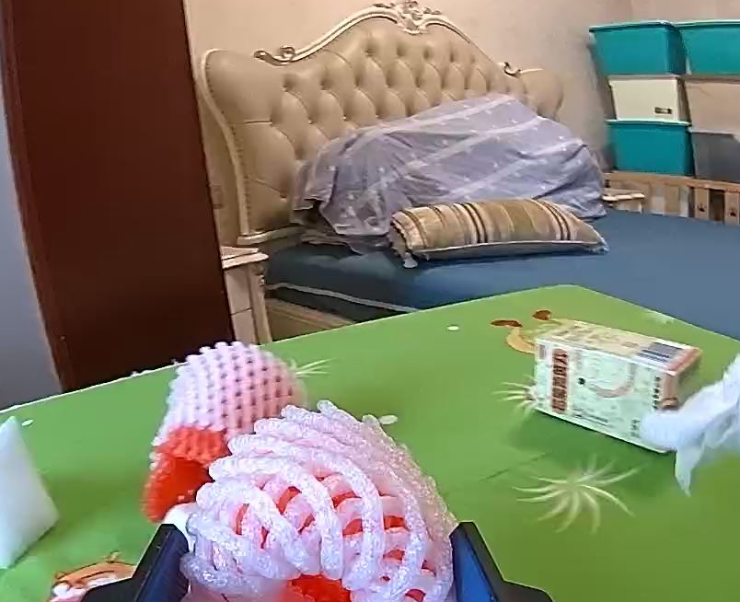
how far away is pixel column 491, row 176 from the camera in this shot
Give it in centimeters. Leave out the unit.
195.7
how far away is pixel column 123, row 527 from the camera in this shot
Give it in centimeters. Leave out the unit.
27.2
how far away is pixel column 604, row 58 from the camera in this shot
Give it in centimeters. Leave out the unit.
327.2
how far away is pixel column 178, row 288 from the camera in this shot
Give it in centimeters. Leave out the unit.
78.9
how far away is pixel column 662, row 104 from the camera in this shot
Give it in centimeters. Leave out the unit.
304.2
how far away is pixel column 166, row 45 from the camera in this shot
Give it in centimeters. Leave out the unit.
72.8
